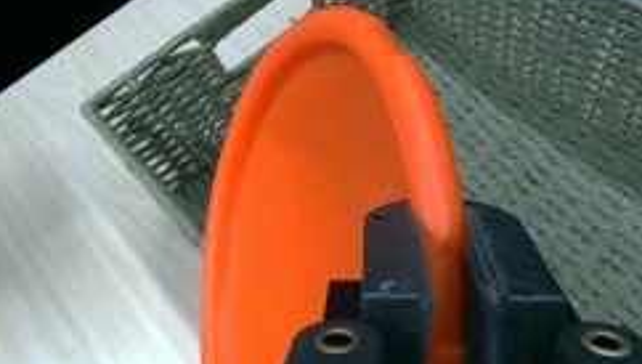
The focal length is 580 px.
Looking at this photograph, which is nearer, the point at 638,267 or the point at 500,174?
the point at 638,267

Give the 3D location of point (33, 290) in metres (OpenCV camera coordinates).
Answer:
(-0.216, 0.083, 0.454)

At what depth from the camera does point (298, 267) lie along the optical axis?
0.21 meters

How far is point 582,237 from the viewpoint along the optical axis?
1.179ft

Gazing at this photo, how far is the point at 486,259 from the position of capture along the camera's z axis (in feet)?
0.27

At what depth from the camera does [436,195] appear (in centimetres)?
9.3

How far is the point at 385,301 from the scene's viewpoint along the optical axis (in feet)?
0.24

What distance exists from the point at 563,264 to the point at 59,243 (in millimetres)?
377

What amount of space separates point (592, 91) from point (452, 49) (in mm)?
127

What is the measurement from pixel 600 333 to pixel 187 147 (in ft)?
1.28

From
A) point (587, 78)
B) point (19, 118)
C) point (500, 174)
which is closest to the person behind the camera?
point (587, 78)

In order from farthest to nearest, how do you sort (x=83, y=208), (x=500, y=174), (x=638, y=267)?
1. (x=83, y=208)
2. (x=500, y=174)
3. (x=638, y=267)

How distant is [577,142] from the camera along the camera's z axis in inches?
15.48

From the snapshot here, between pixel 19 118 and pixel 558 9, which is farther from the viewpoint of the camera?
pixel 19 118

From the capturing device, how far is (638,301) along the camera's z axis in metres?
0.33

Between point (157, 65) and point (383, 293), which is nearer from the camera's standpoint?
point (383, 293)

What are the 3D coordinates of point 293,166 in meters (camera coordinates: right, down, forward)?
(-0.009, -0.006, 0.211)

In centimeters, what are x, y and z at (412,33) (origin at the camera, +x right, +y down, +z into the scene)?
(7.7, -12.4, 48.1)

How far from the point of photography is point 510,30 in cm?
40.2

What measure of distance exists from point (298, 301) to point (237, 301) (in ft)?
0.12

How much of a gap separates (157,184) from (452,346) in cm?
25.3

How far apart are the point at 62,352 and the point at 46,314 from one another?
0.04 metres

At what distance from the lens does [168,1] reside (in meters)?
0.59
